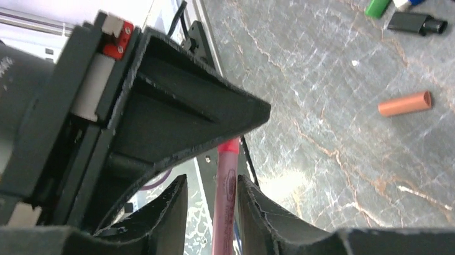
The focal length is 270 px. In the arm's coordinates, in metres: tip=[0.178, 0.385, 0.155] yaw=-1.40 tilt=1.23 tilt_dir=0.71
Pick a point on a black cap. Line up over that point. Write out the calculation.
Black cap: pixel (408, 22)
Spot straight below the gripper: (351, 173)
Offset right in the picture: about 0.052 m
Offset up in the picture: about 0.109 m
Picture right, in the arm's axes = (cos(yaw), sin(yaw)) = (cos(-1.40), sin(-1.40)) = (0.170, -0.985)
Picture up, in the arm's axes = (-sin(yaw), cos(yaw)) = (0.985, 0.170)
Move = offset right * picture right + offset up * picture up = 0.052 * (0.170, -0.985) + 0.109 * (0.985, 0.170) = (0.116, -0.033) m
Target = tip + move = (0.178, 0.385) + (0.116, -0.033) = (0.294, 0.352) m
Distance to move = sqrt(0.116^2 + (-0.033)^2) = 0.121 m
Lined up before moving (within 0.02 m)? 0.121 >= 0.02, so no
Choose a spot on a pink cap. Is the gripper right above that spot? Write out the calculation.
Pink cap: pixel (230, 146)
Spot straight below the gripper: (351, 173)
Offset right in the picture: about 0.012 m, ignoring height (the point only appears left of the landing spot because of the viewpoint)
Offset up in the picture: about 0.018 m
Picture right, in the arm's axes = (cos(yaw), sin(yaw)) = (cos(-1.40), sin(-1.40)) = (0.170, -0.985)
Picture up, in the arm's axes = (-sin(yaw), cos(yaw)) = (0.985, 0.170)
Move = offset right * picture right + offset up * picture up = 0.012 * (0.170, -0.985) + 0.018 * (0.985, 0.170) = (0.020, -0.009) m
Target = tip + move = (0.178, 0.385) + (0.020, -0.009) = (0.198, 0.376) m
Distance to move = sqrt(0.020^2 + (-0.009)^2) = 0.022 m
Lined up (within 0.02 m)? 0.022 >= 0.02, so no
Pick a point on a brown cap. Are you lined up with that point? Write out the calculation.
Brown cap: pixel (415, 102)
Spot straight below the gripper: (351, 173)
Offset right in the picture: about 0.054 m
Offset up in the picture: about 0.052 m
Picture right, in the arm's axes = (cos(yaw), sin(yaw)) = (cos(-1.40), sin(-1.40)) = (0.170, -0.985)
Picture up, in the arm's axes = (-sin(yaw), cos(yaw)) = (0.985, 0.170)
Move = offset right * picture right + offset up * picture up = 0.054 * (0.170, -0.985) + 0.052 * (0.985, 0.170) = (0.060, -0.044) m
Target = tip + move = (0.178, 0.385) + (0.060, -0.044) = (0.238, 0.341) m
Distance to move = sqrt(0.060^2 + (-0.044)^2) = 0.074 m
Lined up (within 0.02 m)? 0.074 >= 0.02, so no
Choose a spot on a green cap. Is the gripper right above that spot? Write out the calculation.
Green cap: pixel (376, 13)
Spot straight below the gripper: (351, 173)
Offset right in the picture: about 0.029 m
Offset up in the picture: about 0.128 m
Picture right, in the arm's axes = (cos(yaw), sin(yaw)) = (cos(-1.40), sin(-1.40)) = (0.170, -0.985)
Picture up, in the arm's axes = (-sin(yaw), cos(yaw)) = (0.985, 0.170)
Move = offset right * picture right + offset up * picture up = 0.029 * (0.170, -0.985) + 0.128 * (0.985, 0.170) = (0.131, -0.007) m
Target = tip + move = (0.178, 0.385) + (0.131, -0.007) = (0.309, 0.378) m
Distance to move = sqrt(0.131^2 + (-0.007)^2) = 0.131 m
Lined up (within 0.02 m)? 0.131 >= 0.02, so no
